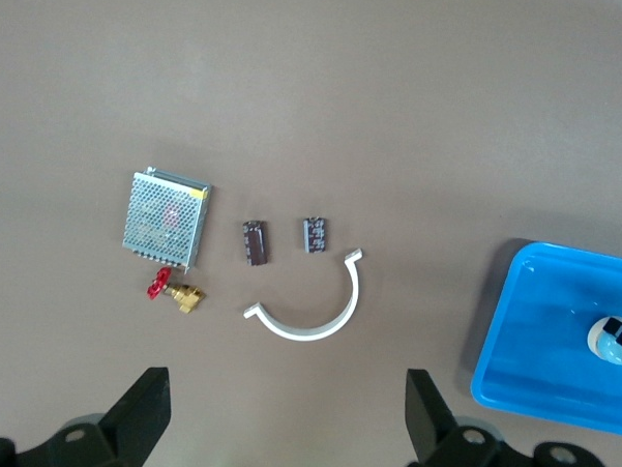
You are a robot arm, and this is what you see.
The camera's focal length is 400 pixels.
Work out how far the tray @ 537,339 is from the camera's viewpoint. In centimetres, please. 60.6 centimetres
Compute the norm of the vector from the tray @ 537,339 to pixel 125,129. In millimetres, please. 688 millimetres
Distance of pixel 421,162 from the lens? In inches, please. 22.1 inches
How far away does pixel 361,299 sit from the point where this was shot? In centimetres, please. 60.9 centimetres
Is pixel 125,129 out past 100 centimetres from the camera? no
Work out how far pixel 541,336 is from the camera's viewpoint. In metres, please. 0.604 metres
